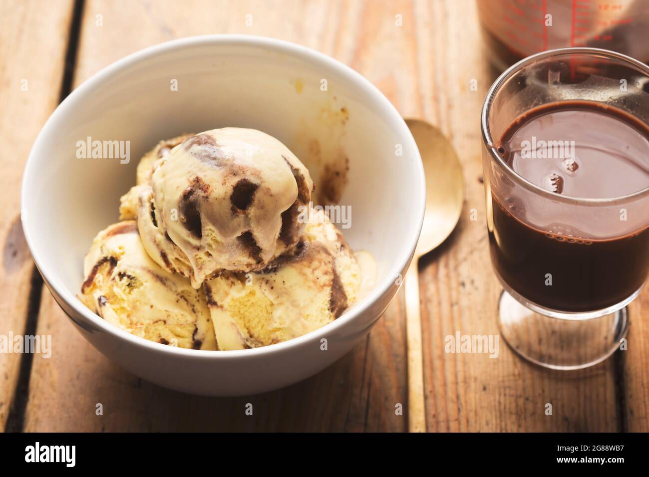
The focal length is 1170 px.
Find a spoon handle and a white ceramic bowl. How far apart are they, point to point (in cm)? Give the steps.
Spoon handle: at (414, 351), depth: about 39.8 cm
White ceramic bowl: at (200, 106), depth: about 40.4 cm
Gap across the image: about 11.2 cm
Depth gap = 40.4 - 39.8 = 0.6 cm
Distance = sqrt(gap across the image^2 + depth gap^2) = sqrt(11.2^2 + 0.6^2) = 11.2 cm
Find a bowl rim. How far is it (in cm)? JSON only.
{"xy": [234, 41], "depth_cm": 39.0}
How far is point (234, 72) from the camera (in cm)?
39.7
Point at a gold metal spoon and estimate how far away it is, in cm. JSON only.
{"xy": [430, 239], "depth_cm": 42.3}
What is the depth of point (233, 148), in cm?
35.2
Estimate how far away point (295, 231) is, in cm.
36.3
